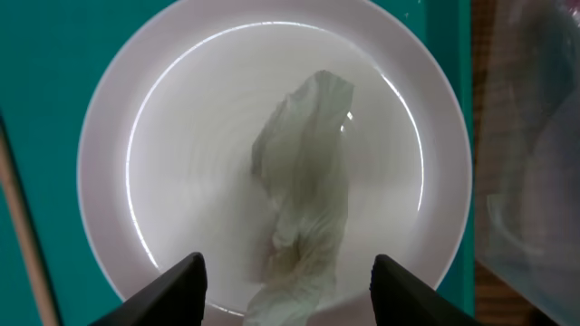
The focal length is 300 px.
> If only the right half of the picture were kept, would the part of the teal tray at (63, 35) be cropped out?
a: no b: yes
b
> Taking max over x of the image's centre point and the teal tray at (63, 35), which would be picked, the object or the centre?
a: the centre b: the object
a
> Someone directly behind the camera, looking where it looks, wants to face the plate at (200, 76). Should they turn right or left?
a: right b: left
b
